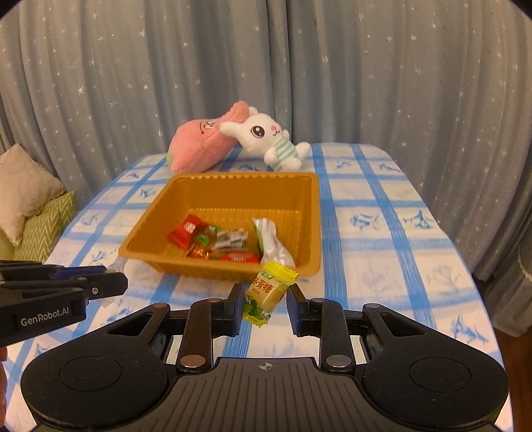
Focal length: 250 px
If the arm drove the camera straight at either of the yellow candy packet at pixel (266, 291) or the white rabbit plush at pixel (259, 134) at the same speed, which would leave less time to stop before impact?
The yellow candy packet.
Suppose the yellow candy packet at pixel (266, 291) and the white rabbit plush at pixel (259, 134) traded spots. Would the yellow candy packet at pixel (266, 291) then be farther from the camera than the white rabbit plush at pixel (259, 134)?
Yes.
